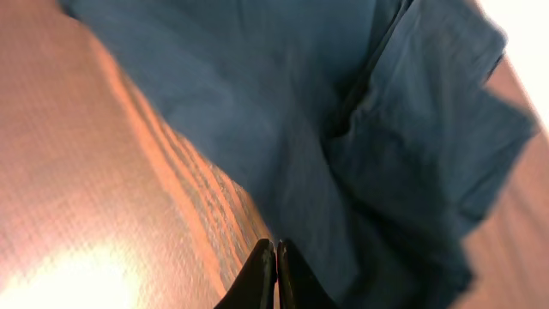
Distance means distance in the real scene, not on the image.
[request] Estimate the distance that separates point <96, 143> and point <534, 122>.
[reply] 397 millimeters.
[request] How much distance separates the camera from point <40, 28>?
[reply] 177 millimeters.
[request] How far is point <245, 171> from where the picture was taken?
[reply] 205 millimeters.
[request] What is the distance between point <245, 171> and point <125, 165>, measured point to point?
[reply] 79 millimeters.
